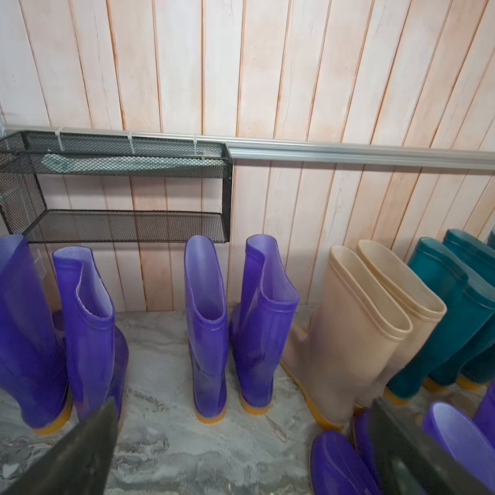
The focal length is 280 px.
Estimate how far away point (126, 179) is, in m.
0.537
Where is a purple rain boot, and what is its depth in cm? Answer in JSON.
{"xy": [262, 317], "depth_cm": 35.2}
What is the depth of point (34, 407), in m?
0.404
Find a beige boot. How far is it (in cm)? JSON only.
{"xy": [336, 356], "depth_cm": 40.3}
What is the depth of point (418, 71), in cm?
51.5
